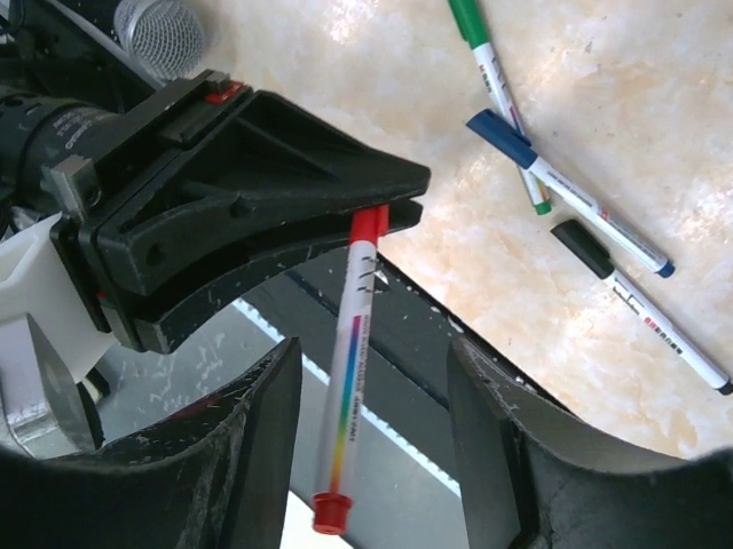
A string stretched from the spot at pixel (190, 286) to the spot at pixel (277, 193) would measure 0.046 metres.
The spot at pixel (386, 159) has a depth from the camera of 0.208 metres.
Along the camera's viewing axis, the spot at pixel (277, 193) is 0.176 metres out.
The spot at pixel (89, 96) has a depth from the camera of 0.357 metres.
In camera coordinates, the spot at pixel (190, 286) has a depth of 0.180 metres.
Seen from the camera, the spot at pixel (701, 382) lies at a depth of 0.290 metres.
Of the spot at pixel (724, 285) and the spot at pixel (292, 180), the more remote from the camera is the spot at pixel (724, 285).
Between the spot at pixel (89, 96) and the spot at pixel (701, 382), the distance is 0.448 metres.
